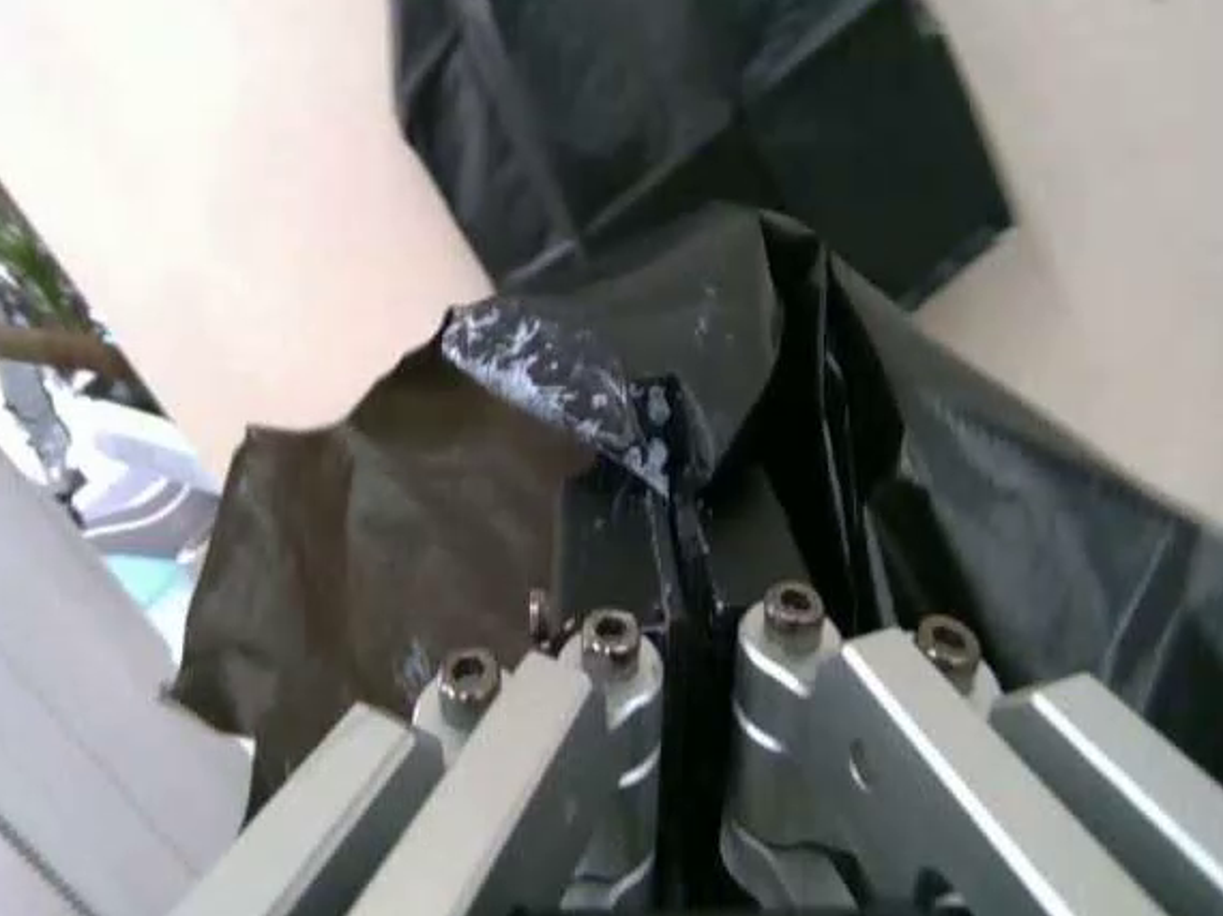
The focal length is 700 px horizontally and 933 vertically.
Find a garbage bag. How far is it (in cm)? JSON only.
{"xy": [601, 78], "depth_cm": 37.7}
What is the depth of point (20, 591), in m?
1.099
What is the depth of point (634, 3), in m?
0.357
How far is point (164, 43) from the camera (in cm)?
52.1
